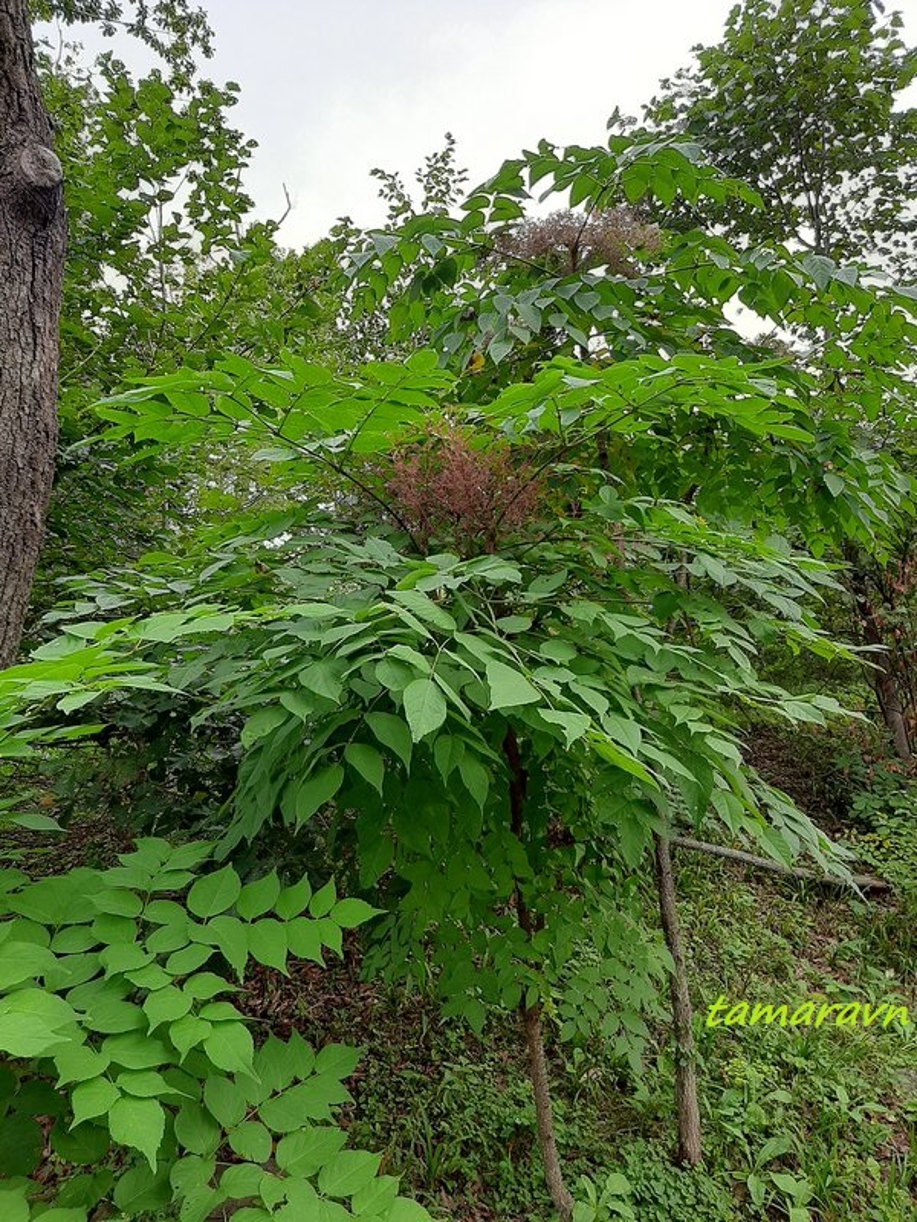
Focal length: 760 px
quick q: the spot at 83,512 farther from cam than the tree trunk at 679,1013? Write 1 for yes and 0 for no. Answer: 1
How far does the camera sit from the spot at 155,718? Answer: 142.9 cm
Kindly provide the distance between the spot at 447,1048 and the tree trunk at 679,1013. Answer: 72.7 cm
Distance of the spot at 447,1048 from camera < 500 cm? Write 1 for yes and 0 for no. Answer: 1
